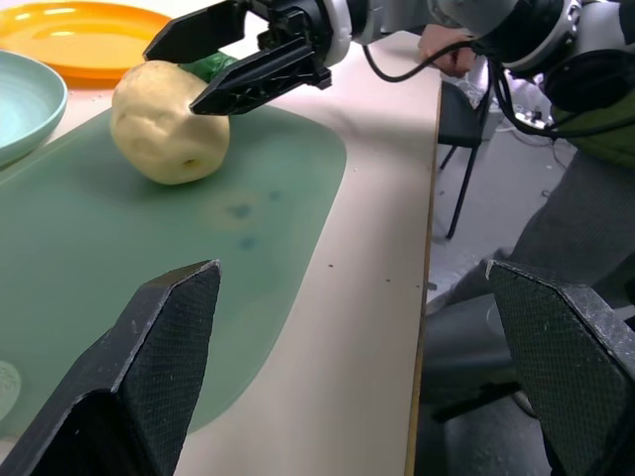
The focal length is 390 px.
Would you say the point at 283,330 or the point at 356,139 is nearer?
the point at 283,330

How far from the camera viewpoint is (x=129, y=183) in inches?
10.51

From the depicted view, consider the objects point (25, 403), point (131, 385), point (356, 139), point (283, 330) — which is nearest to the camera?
point (131, 385)

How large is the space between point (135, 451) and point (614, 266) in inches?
29.43

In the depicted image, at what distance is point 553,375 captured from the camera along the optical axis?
7.5 cm

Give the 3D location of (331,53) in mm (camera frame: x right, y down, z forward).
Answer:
(11, -131, 275)

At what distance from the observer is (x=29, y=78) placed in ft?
1.076

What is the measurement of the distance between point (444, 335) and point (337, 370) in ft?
0.959

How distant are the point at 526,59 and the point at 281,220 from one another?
224 mm

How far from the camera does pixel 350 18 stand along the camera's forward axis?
0.906 feet

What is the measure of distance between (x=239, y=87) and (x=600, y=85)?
26.5cm

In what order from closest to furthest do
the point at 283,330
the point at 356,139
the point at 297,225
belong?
the point at 283,330, the point at 297,225, the point at 356,139

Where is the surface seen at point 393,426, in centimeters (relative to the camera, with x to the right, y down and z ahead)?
(3.6, 8.8, 18.1)

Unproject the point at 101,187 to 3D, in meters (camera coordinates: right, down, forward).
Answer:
(-0.144, -0.034, 0.260)

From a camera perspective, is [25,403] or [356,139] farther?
[356,139]

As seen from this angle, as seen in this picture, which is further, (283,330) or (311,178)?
(311,178)

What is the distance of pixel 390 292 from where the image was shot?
0.243 m

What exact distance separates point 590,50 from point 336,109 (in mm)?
225

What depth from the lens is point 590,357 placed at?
0.064m

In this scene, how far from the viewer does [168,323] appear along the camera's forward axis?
71mm

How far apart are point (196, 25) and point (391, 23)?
14.6 cm

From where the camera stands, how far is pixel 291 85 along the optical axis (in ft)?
0.788

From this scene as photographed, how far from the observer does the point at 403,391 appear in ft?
0.641
